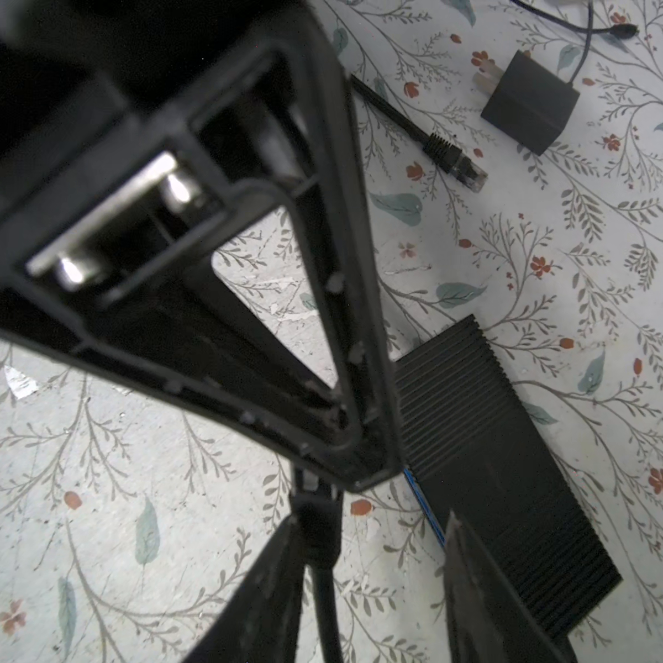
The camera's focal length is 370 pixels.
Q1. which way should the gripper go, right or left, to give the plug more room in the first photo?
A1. Left.

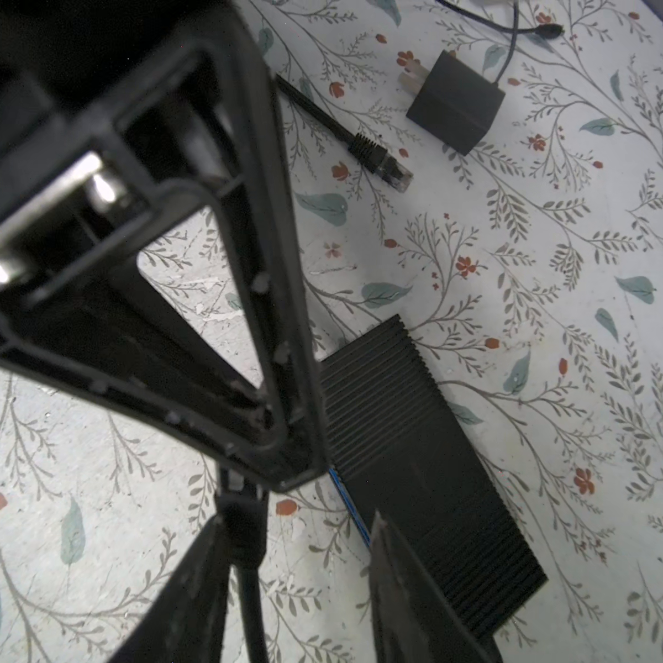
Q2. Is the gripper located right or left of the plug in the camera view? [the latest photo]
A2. Left.

